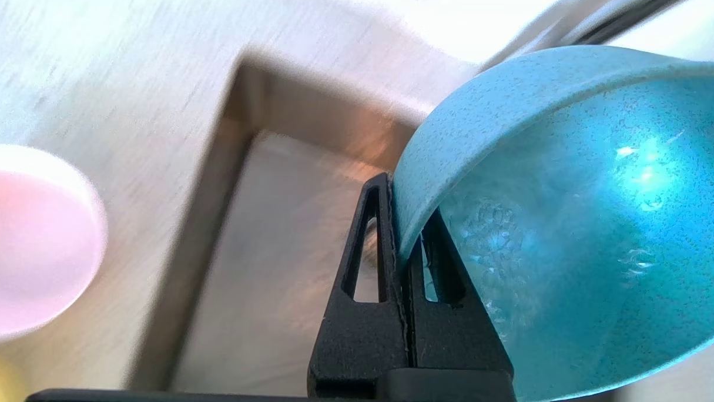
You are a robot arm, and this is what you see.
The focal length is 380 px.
[request] So how far away from us is the surface at (146, 46) in this picture?
[reply] 307mm
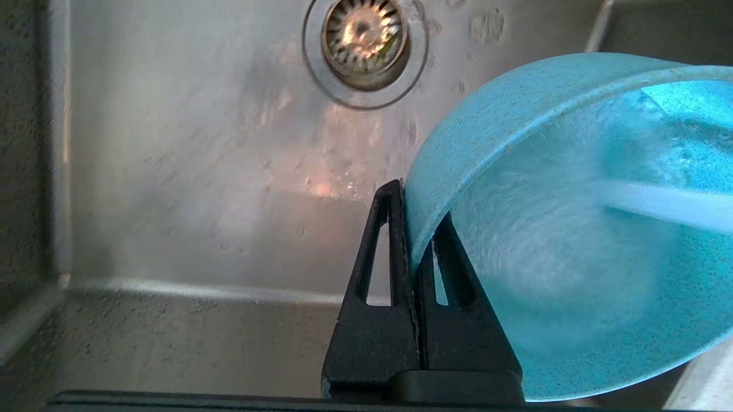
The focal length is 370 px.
[request] So how far away from us is the surface at (434, 38) in this picture?
[reply] 342mm
